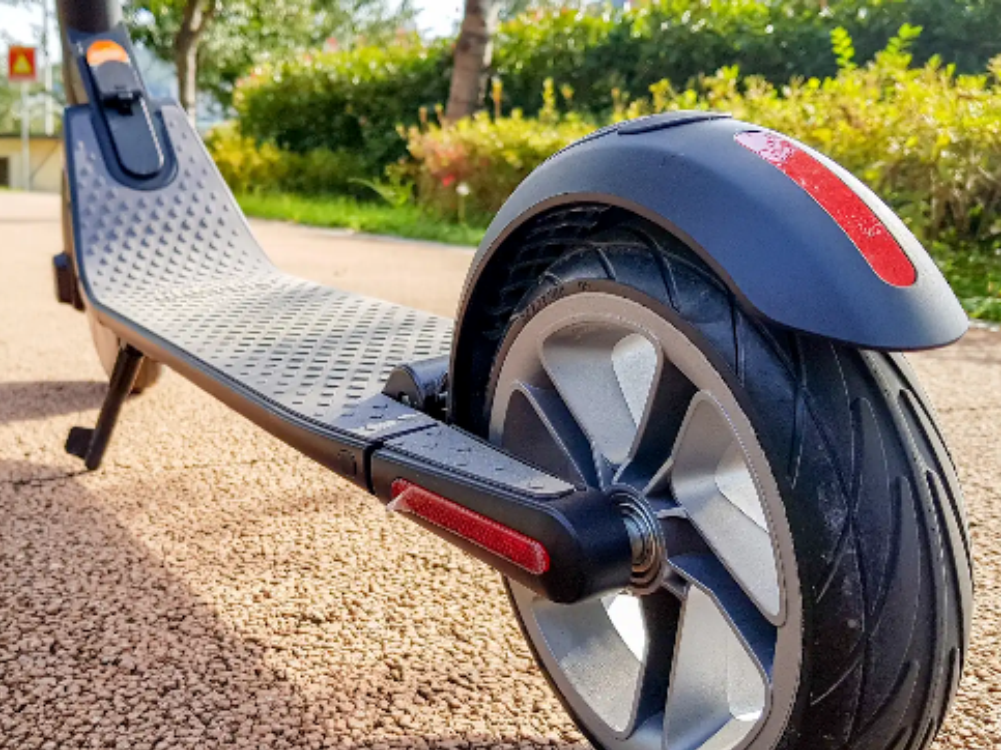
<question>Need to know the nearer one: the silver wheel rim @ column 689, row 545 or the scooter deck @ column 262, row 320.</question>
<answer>That's the silver wheel rim.</answer>
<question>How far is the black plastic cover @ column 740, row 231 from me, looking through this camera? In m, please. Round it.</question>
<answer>Its depth is about 0.44 meters.</answer>
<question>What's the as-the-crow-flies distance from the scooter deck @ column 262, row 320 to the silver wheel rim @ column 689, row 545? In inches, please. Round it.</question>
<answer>12 inches or so.</answer>
